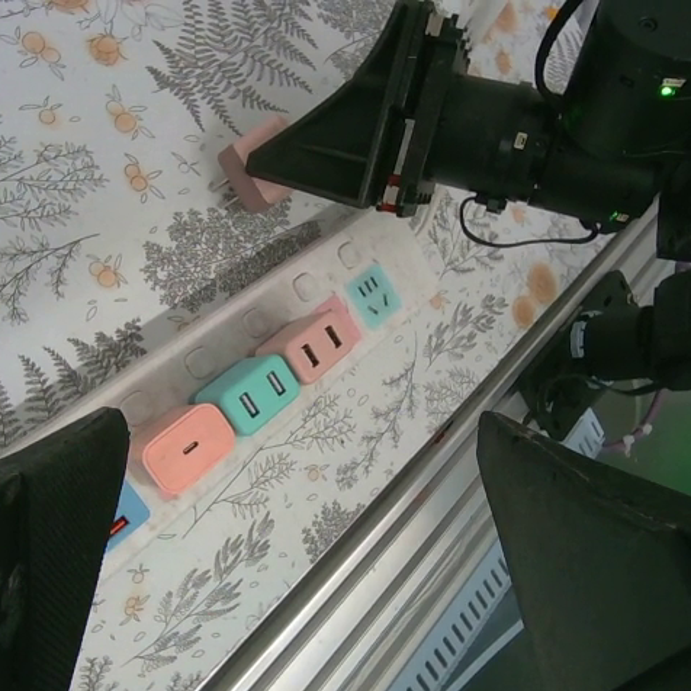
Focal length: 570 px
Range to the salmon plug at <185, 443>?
Approx. 25.6cm
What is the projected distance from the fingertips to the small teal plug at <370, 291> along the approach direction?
Approx. 18.9cm
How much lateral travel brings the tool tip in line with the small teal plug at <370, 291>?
4.6cm right
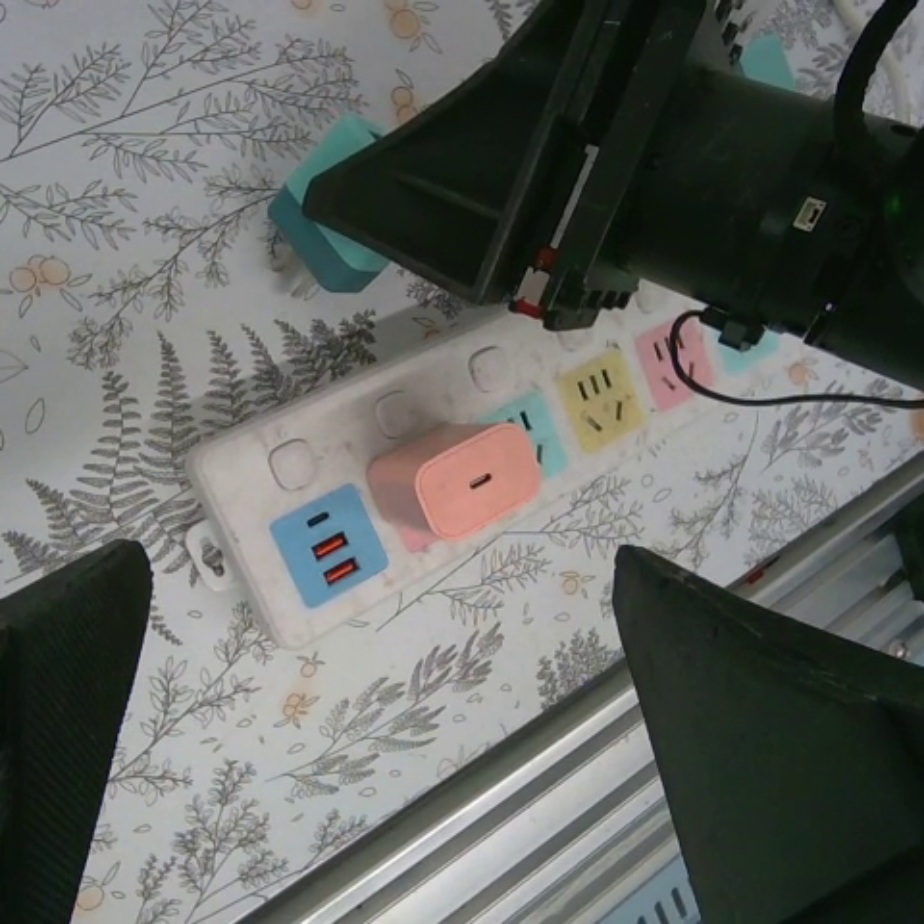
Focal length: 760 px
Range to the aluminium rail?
Approx. 34.0cm
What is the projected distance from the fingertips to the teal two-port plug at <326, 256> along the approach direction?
Approx. 14.7cm
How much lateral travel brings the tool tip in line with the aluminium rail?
8.9cm right
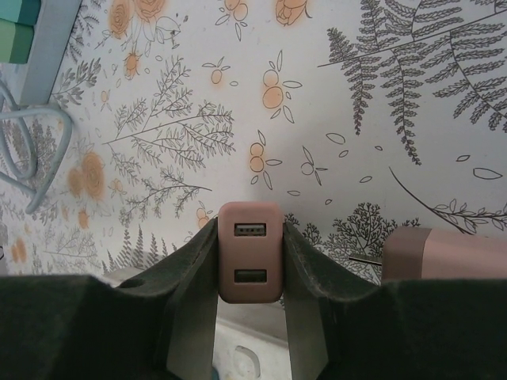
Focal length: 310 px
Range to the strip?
Approx. 15.4cm
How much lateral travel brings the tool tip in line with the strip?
0.2cm right
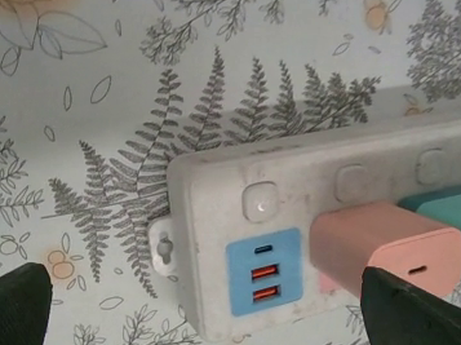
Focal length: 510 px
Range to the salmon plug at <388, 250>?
Approx. 17.6cm
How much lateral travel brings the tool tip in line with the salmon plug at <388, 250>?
6.4cm right
